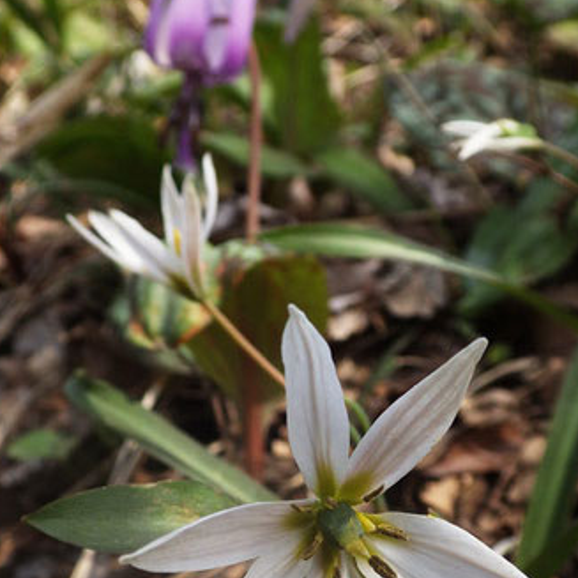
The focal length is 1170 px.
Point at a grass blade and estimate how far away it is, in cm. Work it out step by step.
Position in the image: (163, 439)
Opposite edges: (68, 382), (271, 501)
Size in pixels = sqrt((271 - 68)**2 + (501 - 382)**2) = 235 px
Real size ~ 3.2 cm
Depth = focal length * real size / size in pixels = 1170 * 3.2 / 235 = 15.9 cm
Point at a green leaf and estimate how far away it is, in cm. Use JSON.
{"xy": [400, 251], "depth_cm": 17.8}
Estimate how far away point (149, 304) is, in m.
0.18
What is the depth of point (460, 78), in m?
0.26
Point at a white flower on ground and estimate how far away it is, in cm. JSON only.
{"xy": [352, 543], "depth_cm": 12.4}
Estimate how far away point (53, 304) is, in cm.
25.4
